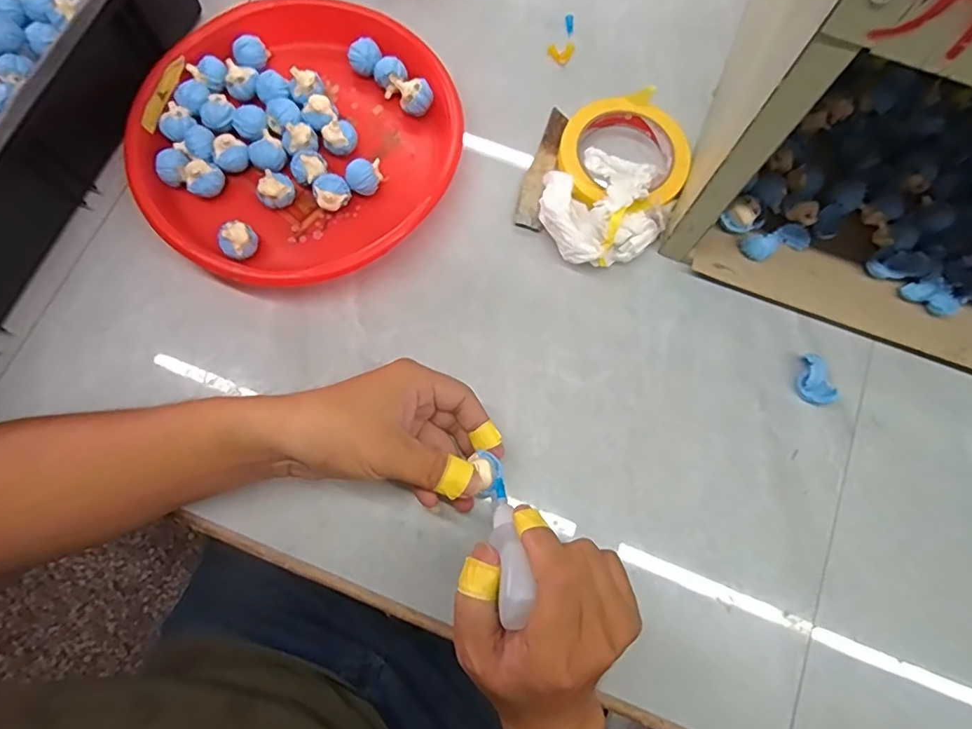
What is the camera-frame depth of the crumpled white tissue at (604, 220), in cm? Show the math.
Edge pixels: (539, 208), (663, 208)
Actual size parallel to the image plane ≈ 9.7 cm
Size in pixels = 663 - 539 = 124 px
Focal length ≈ 550 px
Depth = focal length · actual size / size in pixels = 550 · 9.7 / 124 = 43.0 cm
